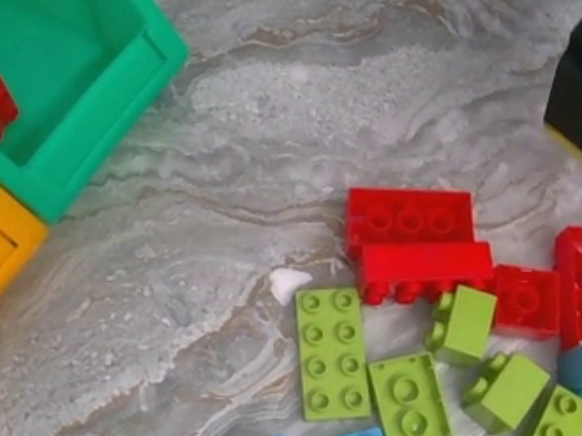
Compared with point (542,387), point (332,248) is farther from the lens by 0.05 m.
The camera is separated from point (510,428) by 0.31 m.
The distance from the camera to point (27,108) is 0.39 m.
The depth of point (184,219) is 0.37 m.
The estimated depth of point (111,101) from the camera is 0.35 m.
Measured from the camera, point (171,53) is 0.37 m away.
